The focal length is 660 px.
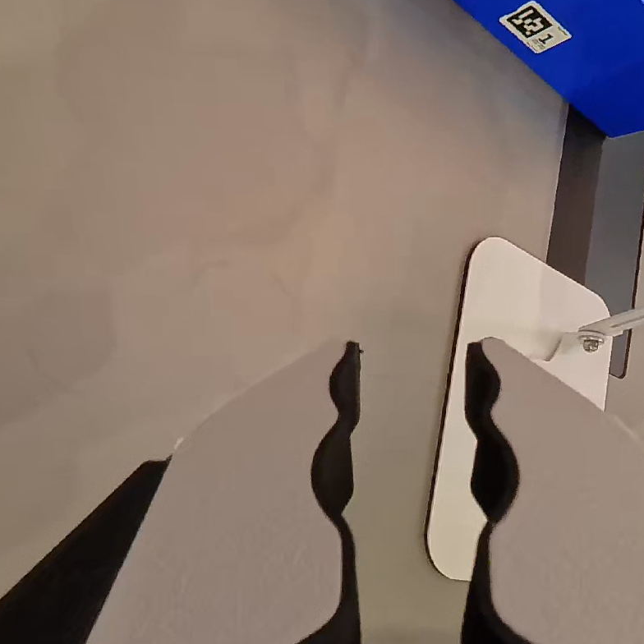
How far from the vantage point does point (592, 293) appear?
1.635 feet

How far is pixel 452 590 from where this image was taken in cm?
39.1

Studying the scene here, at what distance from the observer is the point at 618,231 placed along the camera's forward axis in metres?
0.534

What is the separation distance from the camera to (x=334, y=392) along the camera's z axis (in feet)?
0.359

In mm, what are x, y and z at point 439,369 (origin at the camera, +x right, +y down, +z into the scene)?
(79, 33, 407)

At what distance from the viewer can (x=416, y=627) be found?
0.372 m

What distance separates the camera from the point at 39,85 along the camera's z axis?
306mm

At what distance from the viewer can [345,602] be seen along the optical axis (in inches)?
2.75

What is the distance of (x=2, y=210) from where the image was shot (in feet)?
0.955

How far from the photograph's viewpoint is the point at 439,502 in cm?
38.8
